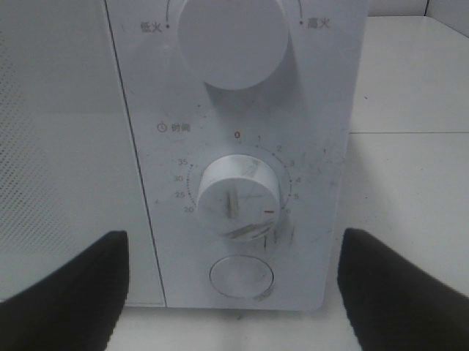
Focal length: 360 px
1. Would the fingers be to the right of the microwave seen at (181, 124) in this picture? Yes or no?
yes
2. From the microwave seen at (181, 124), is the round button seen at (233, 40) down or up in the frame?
up
